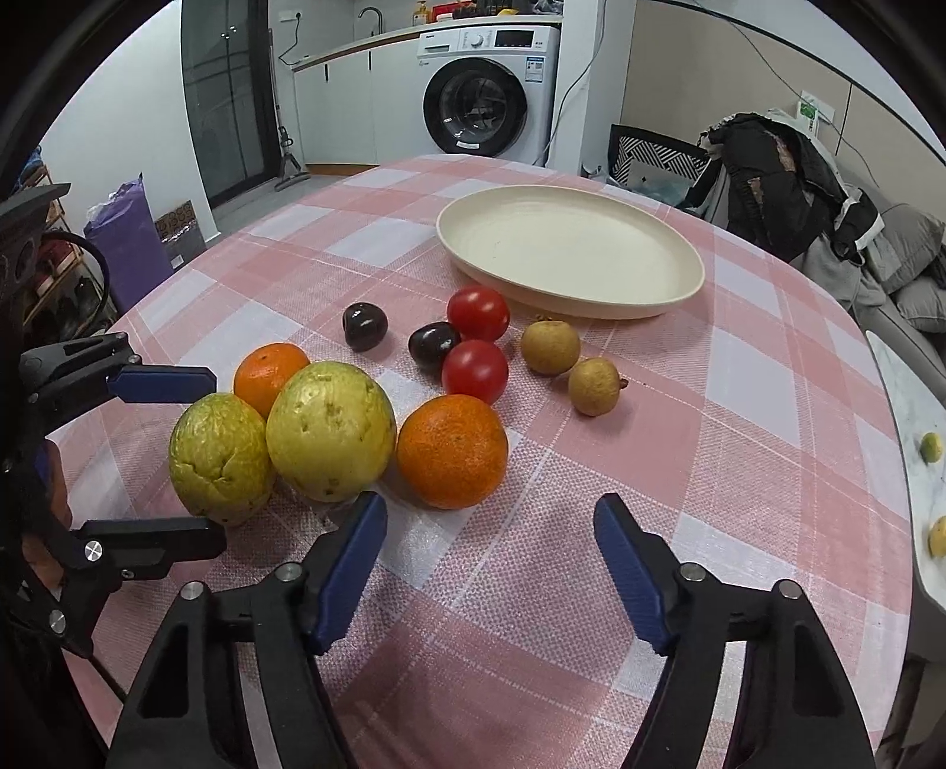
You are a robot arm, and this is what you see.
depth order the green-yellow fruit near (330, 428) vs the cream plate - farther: The cream plate.
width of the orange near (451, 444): 0.04m.
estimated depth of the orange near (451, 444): 0.11m.
